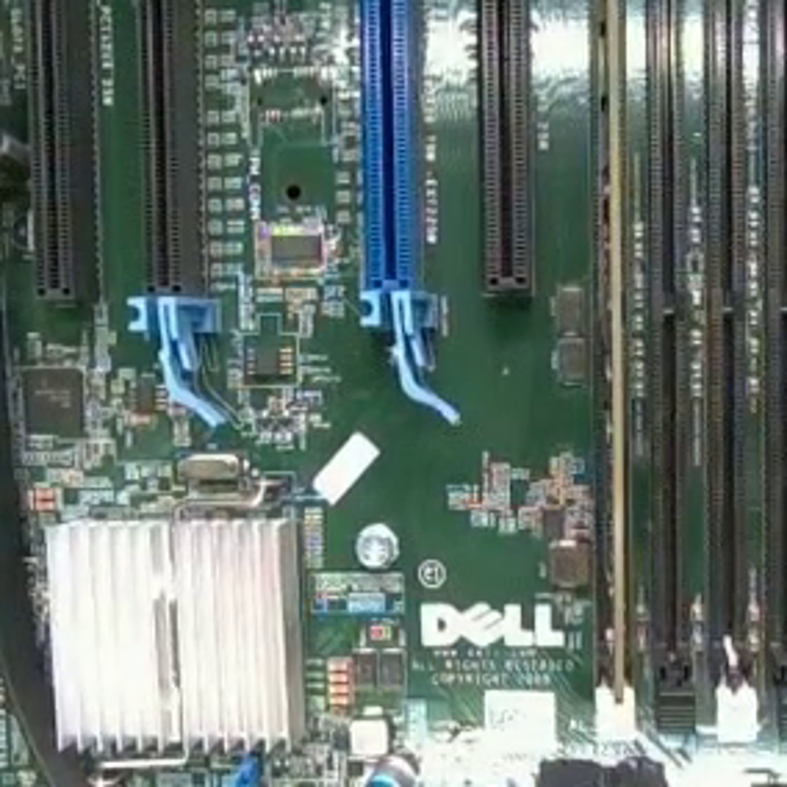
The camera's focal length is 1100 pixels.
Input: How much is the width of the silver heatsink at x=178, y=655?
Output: approximately 45 mm
